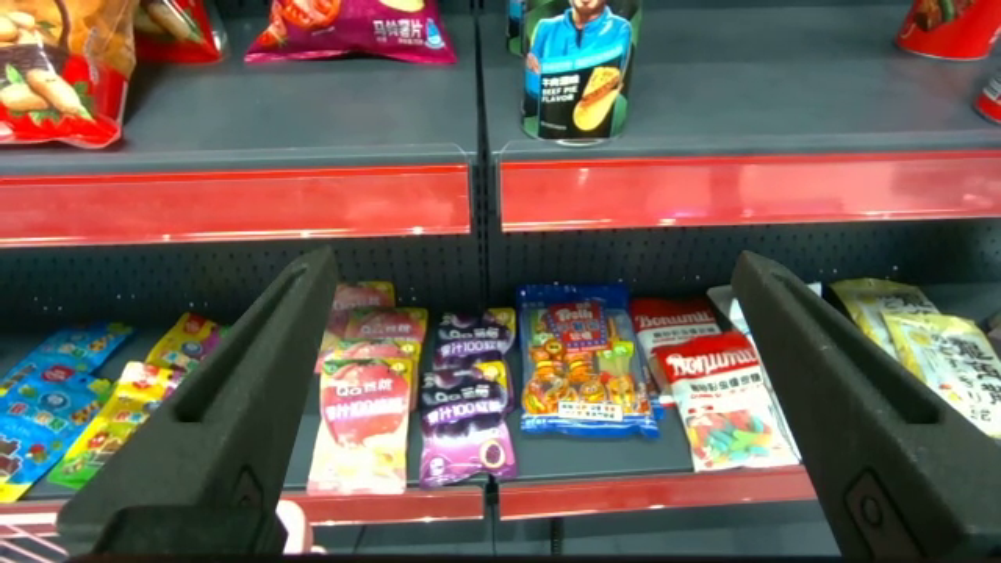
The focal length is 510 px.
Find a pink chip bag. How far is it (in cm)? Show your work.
Position in the image: (318, 28)
Endpoints: (263, 32), (444, 32)
Apparent size = 444 - 263 = 181 px
Actual size ≈ 14.7 cm
Distance = focal length * actual size / apparent size = 510 * 14.7 / 181 = 41.4 cm
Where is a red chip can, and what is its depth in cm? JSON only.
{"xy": [989, 100], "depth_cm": 32.2}
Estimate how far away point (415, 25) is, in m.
0.39
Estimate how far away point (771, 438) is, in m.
0.60
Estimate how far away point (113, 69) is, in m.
0.33
